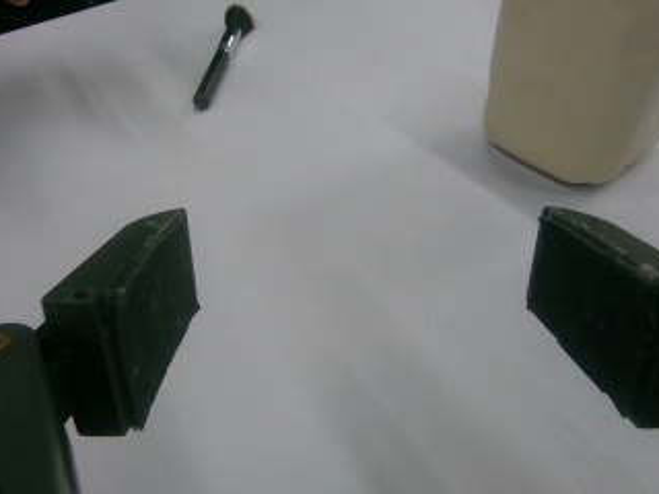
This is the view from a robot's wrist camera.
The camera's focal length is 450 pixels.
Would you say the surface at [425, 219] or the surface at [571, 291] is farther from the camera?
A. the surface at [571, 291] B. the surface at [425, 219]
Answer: B. the surface at [425, 219]
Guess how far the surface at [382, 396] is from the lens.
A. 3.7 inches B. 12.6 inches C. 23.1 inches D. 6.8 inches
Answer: D. 6.8 inches
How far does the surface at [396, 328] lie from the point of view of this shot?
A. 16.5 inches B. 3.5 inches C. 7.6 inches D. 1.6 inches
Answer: C. 7.6 inches
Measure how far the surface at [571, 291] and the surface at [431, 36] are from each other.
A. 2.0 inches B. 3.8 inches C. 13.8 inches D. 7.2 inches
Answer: C. 13.8 inches
